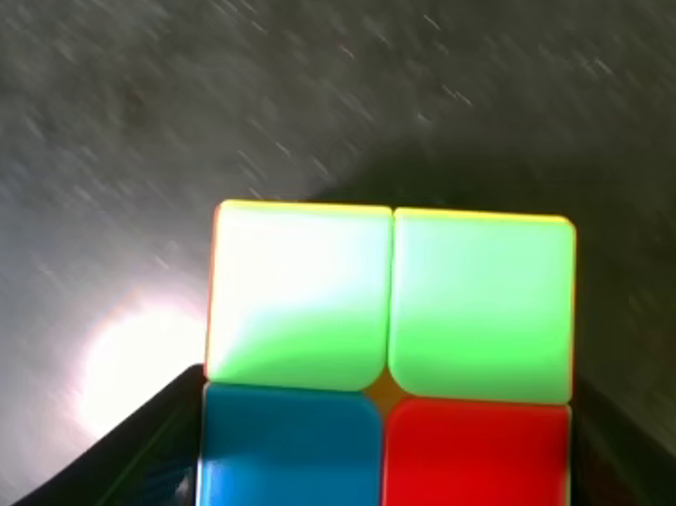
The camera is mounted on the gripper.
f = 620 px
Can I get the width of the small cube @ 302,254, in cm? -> 2.5 centimetres
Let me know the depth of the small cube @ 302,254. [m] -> 0.087 metres
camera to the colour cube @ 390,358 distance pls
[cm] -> 8.5 centimetres
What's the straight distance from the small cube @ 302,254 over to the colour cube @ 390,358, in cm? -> 1.9 centimetres
